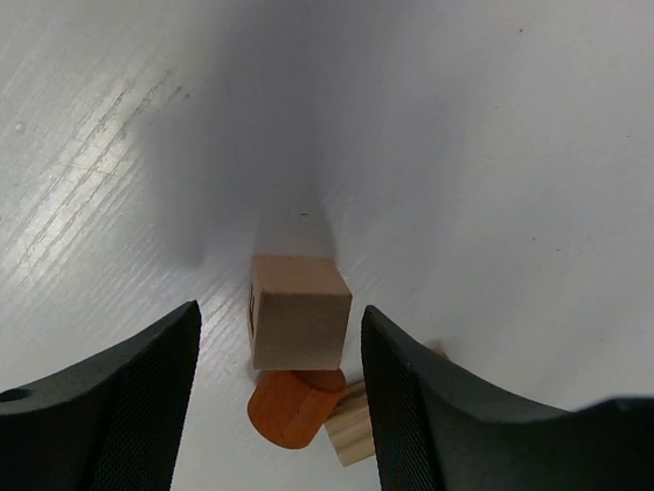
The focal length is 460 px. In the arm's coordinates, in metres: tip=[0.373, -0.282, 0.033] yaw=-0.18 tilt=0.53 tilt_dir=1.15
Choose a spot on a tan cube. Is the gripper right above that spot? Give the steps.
Tan cube: pixel (301, 298)
Going straight down, the gripper lands at: (278, 312)
Offset right in the picture ≈ 0.008 m
Offset up in the picture ≈ 0.007 m
Picture right, in the arm's axes = (cos(yaw), sin(yaw)) = (cos(-0.18), sin(-0.18)) = (0.984, -0.179)
Picture up, in the arm's axes = (-sin(yaw), cos(yaw)) = (0.179, 0.984)
Move = offset right × picture right + offset up × picture up = 0.008 × (0.984, -0.179) + 0.007 × (0.179, 0.984) = (0.009, 0.005) m
Goal = tip + move = (0.373, -0.282) + (0.009, 0.005) = (0.382, -0.277) m
Length of the move = √(0.009² + 0.005²) = 0.010 m
Lined up (within 0.02 m)? 0.010 < 0.02, so yes
